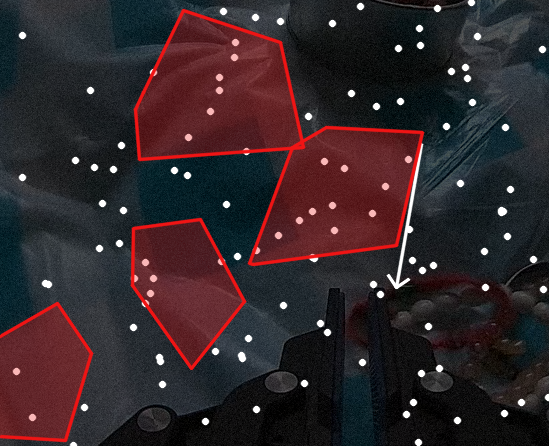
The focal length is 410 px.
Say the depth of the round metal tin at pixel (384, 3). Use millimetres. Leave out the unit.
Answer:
155
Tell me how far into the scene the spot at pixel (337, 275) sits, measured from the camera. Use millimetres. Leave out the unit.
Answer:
149
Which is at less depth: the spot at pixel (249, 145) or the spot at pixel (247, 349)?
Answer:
spot at pixel (247, 349)
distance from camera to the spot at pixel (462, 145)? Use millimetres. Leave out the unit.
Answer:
166
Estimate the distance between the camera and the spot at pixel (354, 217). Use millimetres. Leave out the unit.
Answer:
155
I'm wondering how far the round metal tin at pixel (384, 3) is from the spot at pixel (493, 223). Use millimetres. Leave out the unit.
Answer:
106
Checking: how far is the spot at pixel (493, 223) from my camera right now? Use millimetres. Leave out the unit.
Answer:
152
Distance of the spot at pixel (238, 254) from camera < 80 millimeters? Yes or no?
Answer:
No
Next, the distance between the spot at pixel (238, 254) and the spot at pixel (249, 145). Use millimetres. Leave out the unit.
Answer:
44
